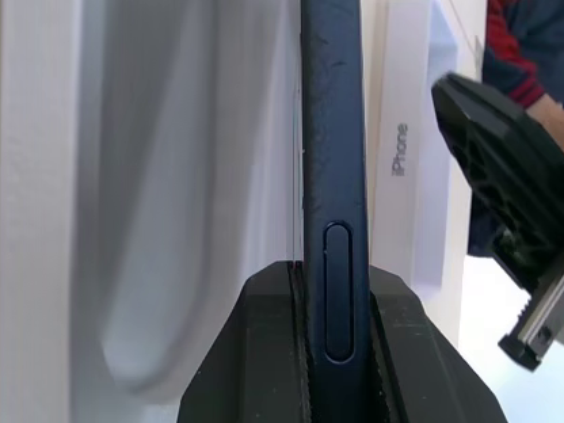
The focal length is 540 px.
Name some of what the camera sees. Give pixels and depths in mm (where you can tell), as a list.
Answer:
- white insert [160,175]
- phone [328,109]: 79 mm

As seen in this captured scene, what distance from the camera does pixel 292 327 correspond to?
7.0 cm

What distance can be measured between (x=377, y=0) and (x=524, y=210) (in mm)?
179

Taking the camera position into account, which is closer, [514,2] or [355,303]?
[355,303]

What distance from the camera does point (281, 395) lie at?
0.194ft

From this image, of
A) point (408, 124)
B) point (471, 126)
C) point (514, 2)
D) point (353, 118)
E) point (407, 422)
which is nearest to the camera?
point (407, 422)

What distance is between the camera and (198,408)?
6.2cm

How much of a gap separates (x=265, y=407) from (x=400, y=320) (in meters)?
0.02

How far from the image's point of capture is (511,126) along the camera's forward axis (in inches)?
7.09

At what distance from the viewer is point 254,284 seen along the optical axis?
0.08m

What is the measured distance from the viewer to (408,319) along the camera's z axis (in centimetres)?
7.3

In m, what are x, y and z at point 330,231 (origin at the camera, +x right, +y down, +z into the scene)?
(0.006, 0.003, 0.071)

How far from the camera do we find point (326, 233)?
0.233 feet

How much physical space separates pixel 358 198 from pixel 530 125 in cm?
13.4

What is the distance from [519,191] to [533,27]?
0.96m

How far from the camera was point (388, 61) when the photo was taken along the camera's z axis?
324mm

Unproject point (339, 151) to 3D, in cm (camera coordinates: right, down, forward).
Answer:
(0.8, -0.8, 7.6)

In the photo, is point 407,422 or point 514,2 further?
point 514,2
